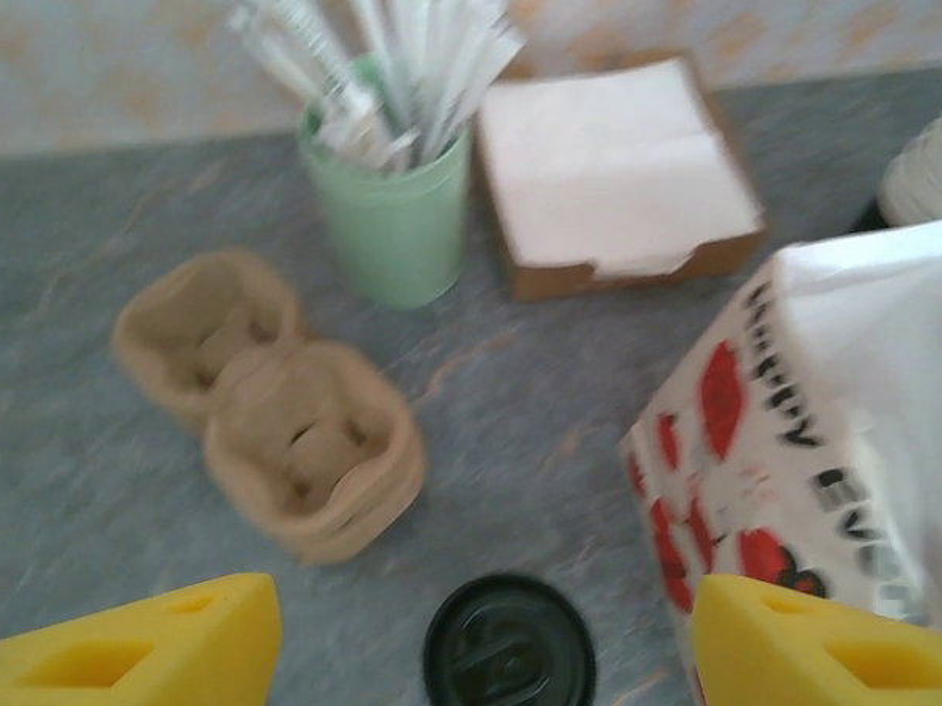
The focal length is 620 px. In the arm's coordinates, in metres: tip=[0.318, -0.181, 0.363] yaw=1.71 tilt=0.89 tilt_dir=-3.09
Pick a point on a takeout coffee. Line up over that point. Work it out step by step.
Takeout coffee: at (508, 664)
Spot straight below the gripper: (443, 644)
Gap right in the picture ≈ 0.032 m
Gap up in the picture ≈ -0.010 m
Picture right, in the arm's axes = (cos(yaw), sin(yaw)) = (cos(1.71), sin(1.71)) = (-0.139, 0.990)
Picture up, in the arm's axes = (-sin(yaw), cos(yaw)) = (-0.990, -0.139)
Move = gap right × picture right + gap up × picture up = 0.032 × (-0.139, 0.990) + (-0.010) × (-0.990, -0.139) = (0.005, 0.033) m
New position = tip + move = (0.318, -0.181) + (0.005, 0.033) = (0.323, -0.148) m
Distance to move = √(0.005² + 0.033²) = 0.033 m
Lined up before moving (within 0.02 m)? 0.033 ≥ 0.02, so no
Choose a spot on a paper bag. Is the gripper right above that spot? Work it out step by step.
Paper bag: at (828, 406)
Spot straight below the gripper: (443, 644)
Gap right in the picture ≈ 0.127 m
Gap up in the picture ≈ 0.070 m
Picture right, in the arm's axes = (cos(yaw), sin(yaw)) = (cos(1.71), sin(1.71)) = (-0.139, 0.990)
Picture up, in the arm's axes = (-sin(yaw), cos(yaw)) = (-0.990, -0.139)
Move = gap right × picture right + gap up × picture up = 0.127 × (-0.139, 0.990) + 0.070 × (-0.990, -0.139) = (-0.087, 0.116) m
New position = tip + move = (0.318, -0.181) + (-0.087, 0.116) = (0.231, -0.065) m
Distance to move = √((-0.087)² + 0.116²) = 0.145 m
Lined up (within 0.02 m)? 0.145 ≥ 0.02, so no
